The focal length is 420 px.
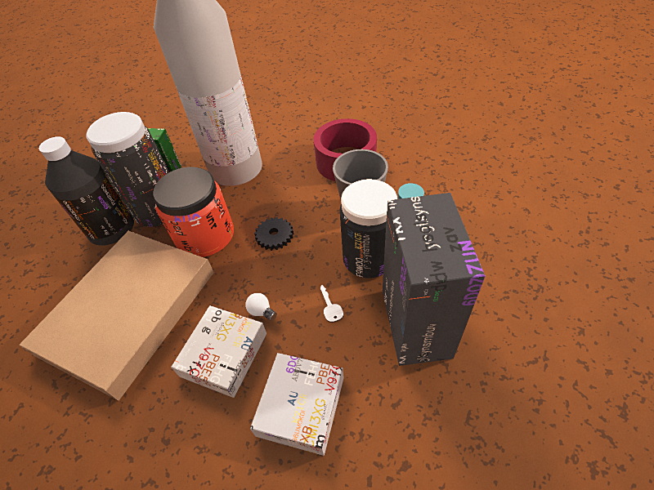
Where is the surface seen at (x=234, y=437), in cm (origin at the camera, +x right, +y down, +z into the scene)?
(-9.4, 19.4, 42.8)

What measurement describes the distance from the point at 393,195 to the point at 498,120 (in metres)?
0.373

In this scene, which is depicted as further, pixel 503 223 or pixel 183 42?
pixel 503 223

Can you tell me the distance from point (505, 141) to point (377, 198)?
34.2 cm

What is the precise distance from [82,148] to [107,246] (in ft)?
0.861

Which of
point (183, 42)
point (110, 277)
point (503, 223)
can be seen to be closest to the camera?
point (183, 42)

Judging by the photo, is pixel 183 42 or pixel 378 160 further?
pixel 378 160

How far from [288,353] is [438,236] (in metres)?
0.223

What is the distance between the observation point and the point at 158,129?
2.029 feet

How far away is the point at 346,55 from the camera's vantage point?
90.1cm

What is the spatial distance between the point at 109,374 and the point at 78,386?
5.9cm

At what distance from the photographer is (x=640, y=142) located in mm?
663

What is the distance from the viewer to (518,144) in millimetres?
679

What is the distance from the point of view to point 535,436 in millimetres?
409

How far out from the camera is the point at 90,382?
1.456 feet

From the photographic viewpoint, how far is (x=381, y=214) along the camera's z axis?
1.477 feet

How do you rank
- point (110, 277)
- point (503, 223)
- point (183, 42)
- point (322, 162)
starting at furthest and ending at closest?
point (322, 162) > point (503, 223) > point (110, 277) > point (183, 42)

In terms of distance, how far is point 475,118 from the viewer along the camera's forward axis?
2.401ft

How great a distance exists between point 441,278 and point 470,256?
0.034 m

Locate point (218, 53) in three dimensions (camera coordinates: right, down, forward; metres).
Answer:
(-0.132, -0.233, 0.516)

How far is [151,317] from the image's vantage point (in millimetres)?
488

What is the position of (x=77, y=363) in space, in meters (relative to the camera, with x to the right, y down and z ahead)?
(-0.270, 0.128, 0.458)
